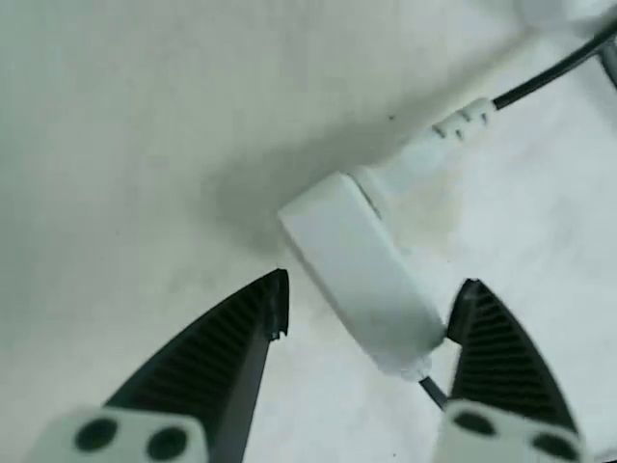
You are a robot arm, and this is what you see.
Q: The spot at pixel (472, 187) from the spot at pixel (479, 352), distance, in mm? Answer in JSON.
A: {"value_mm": 54}
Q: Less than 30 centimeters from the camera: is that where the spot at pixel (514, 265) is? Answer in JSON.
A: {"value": true}
